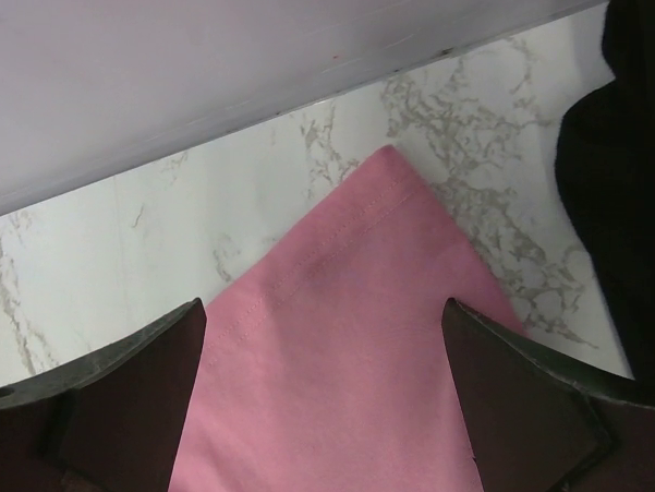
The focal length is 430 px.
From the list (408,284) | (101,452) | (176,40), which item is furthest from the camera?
(408,284)

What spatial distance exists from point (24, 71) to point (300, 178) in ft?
0.336

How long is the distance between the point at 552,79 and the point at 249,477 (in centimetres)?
19.6

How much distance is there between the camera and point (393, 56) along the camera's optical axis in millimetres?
167

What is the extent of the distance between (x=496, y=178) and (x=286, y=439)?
13.2cm

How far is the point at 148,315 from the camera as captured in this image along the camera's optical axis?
0.207m

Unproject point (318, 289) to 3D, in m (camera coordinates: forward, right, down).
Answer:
(0.174, -0.004, 0.018)

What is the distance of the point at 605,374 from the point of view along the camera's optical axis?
8.3 centimetres

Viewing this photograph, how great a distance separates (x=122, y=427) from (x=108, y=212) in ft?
0.526

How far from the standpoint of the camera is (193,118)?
0.633ft

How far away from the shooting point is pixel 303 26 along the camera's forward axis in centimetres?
14.3

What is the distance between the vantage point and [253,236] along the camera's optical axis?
18.8 cm

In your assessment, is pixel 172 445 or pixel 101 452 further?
pixel 172 445

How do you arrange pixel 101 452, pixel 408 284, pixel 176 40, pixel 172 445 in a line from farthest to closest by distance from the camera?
pixel 408 284
pixel 176 40
pixel 172 445
pixel 101 452

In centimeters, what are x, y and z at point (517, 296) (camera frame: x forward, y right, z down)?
(14.6, 6.6, 1.7)

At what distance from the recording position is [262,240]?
7.33 inches

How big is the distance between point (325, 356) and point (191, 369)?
0.056m

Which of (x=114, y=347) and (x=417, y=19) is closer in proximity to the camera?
(x=114, y=347)

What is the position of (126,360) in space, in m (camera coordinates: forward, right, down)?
(0.093, -0.044, 0.025)

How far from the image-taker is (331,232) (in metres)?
0.173

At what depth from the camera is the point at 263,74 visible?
16.8 cm

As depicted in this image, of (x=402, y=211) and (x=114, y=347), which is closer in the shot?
(x=114, y=347)

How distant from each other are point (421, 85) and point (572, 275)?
0.088m
